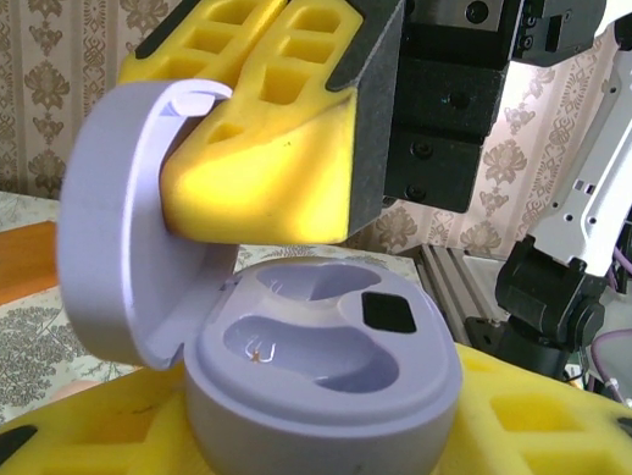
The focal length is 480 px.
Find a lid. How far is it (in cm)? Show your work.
Pixel: (142, 286)
Edges: (140, 83), (151, 368)
Size in the image = sqrt((151 - 140)^2 + (368 - 83)^2) = 285 px
Physical size: about 4.3 cm
Distance = focal length * physical size / size in the image = 480 * 4.3 / 285 = 7.2 cm
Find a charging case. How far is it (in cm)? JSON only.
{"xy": [323, 365], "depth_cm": 7.1}
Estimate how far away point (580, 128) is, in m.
0.710
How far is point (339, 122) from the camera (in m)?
0.086
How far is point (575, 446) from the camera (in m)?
0.056
